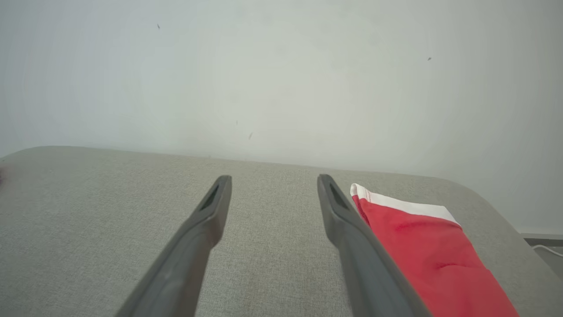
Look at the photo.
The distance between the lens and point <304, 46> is 43.8 centimetres.
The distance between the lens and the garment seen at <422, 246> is 20.9 centimetres.
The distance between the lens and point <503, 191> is 55.1 centimetres.
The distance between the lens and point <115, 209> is 29.8 centimetres.
